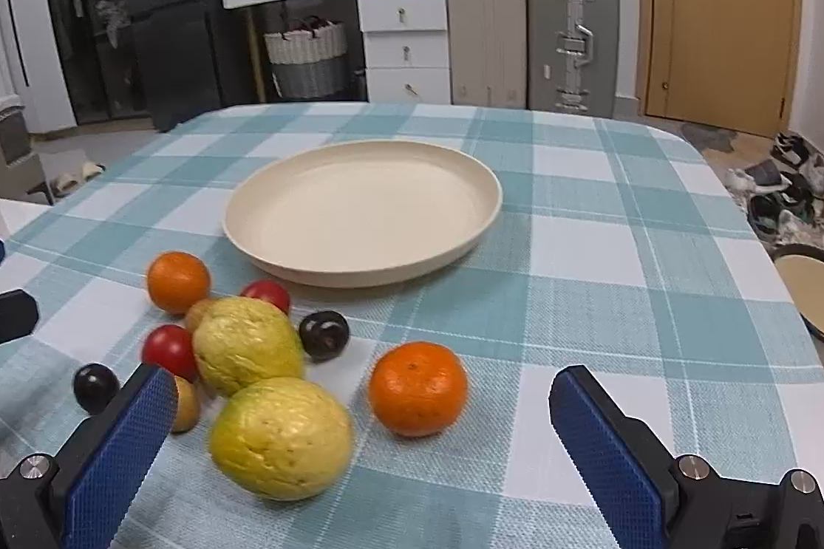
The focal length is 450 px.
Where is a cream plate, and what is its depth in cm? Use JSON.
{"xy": [479, 178], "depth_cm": 33.0}
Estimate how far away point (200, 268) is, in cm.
25.8
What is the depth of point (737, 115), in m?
1.62
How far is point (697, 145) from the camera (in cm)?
152.1
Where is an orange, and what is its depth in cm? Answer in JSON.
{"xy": [418, 386], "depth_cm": 16.6}
